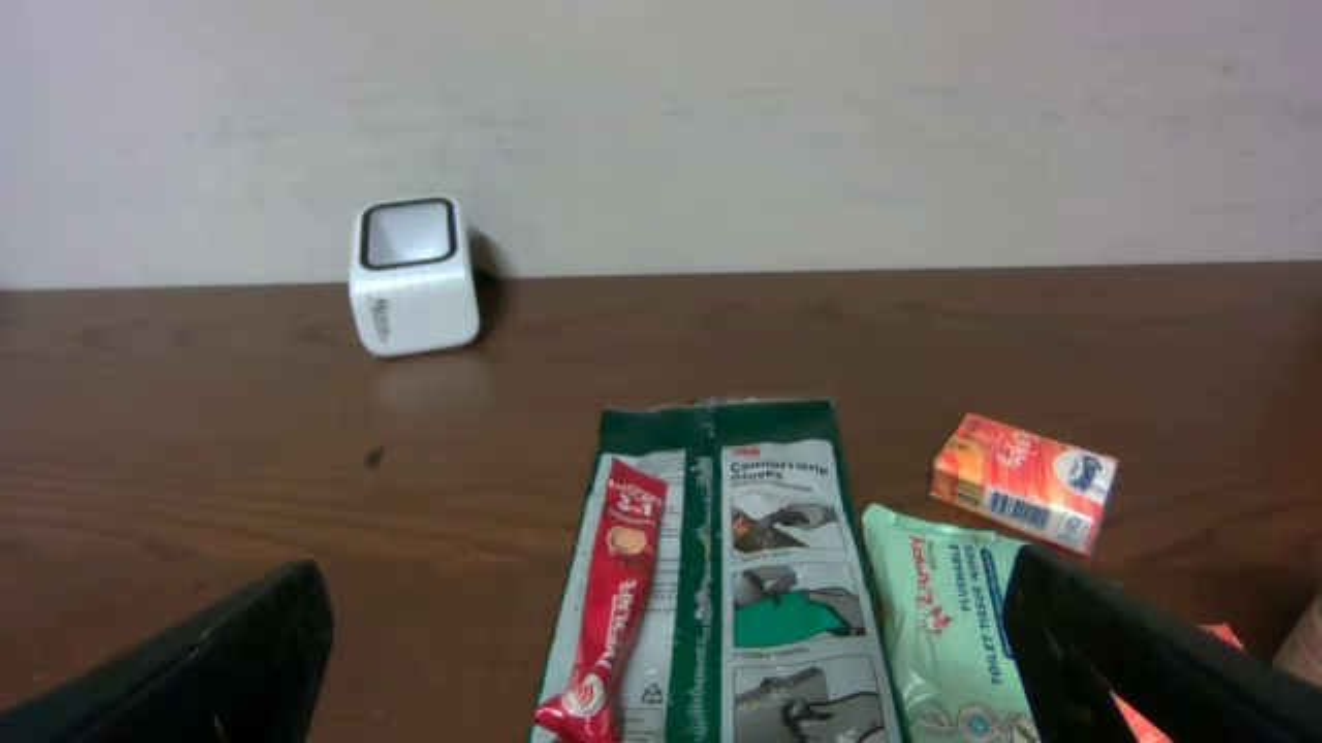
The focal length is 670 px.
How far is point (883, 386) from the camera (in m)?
0.445
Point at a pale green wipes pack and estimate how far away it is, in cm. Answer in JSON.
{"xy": [942, 564], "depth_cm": 27.2}
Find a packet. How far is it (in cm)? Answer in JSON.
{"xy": [754, 669], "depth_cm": 24.8}
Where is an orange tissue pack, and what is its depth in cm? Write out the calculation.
Position in the image: (1029, 481)
Opposite edges: (1007, 522), (1036, 436)
Apparent size = sqrt((1036 - 1007)**2 + (522 - 436)**2) = 91 px
Real size ~ 4.7 cm
Distance = focal length * real size / apparent size = 670 * 4.7 / 91 = 34.6 cm
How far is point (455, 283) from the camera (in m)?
0.487
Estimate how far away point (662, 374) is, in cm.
47.1
